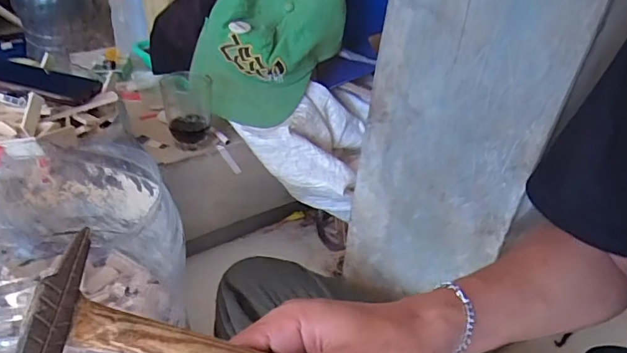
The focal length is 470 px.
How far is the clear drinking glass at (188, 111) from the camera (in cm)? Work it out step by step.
Opposite edges: (184, 72), (186, 149)
True size ≈ 11.5 cm
Size in pixels = √((186 - 184)² + (149 - 72)²) = 77 px
Distance from the camera = focal length · true size / size in pixels = 470 · 11.5 / 77 = 70.2 cm
